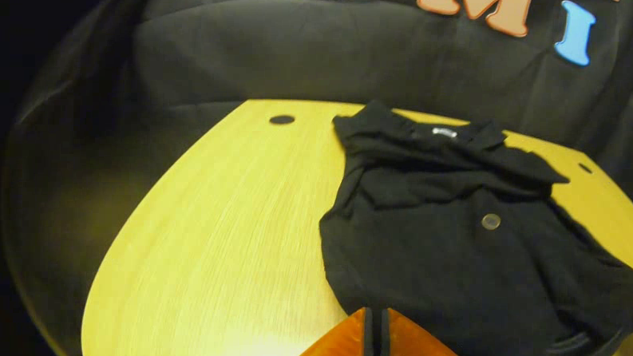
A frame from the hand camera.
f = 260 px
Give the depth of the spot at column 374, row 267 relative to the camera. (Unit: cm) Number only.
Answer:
19.3
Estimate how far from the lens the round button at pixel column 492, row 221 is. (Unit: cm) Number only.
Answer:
21.4
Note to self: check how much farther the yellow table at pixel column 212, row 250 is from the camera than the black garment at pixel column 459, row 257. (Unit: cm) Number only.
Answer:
3.3
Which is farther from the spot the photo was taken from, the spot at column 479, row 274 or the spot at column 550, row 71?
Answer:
spot at column 550, row 71
